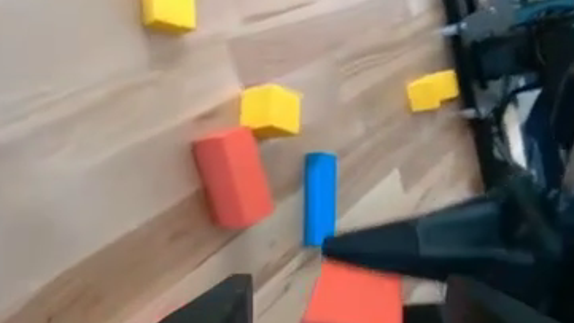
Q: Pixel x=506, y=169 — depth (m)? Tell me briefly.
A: Pixel x=506, y=169 lies at roughly 0.690 meters from the camera.
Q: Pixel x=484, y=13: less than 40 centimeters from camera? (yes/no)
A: No.
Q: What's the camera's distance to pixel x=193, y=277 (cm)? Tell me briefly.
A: Looking through the camera, pixel x=193, y=277 is about 33.4 centimeters away.
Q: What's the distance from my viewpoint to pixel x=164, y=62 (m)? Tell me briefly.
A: Pixel x=164, y=62 has a depth from the camera of 0.336 meters.
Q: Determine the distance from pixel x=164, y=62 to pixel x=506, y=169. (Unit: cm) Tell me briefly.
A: The 3D distance between pixel x=164, y=62 and pixel x=506, y=169 comes to 52.2 centimeters.
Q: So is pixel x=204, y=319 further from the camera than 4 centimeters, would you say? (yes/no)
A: Yes.
